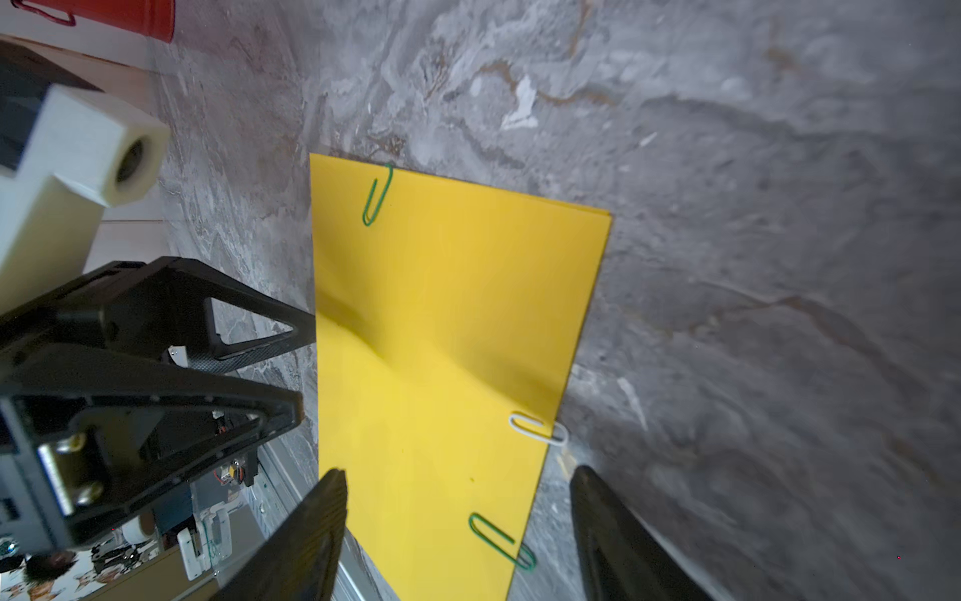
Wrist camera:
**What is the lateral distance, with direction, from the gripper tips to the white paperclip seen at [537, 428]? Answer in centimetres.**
Right 2.5 cm.

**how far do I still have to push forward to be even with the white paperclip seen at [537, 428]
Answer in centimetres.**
Approximately 2.0 cm.

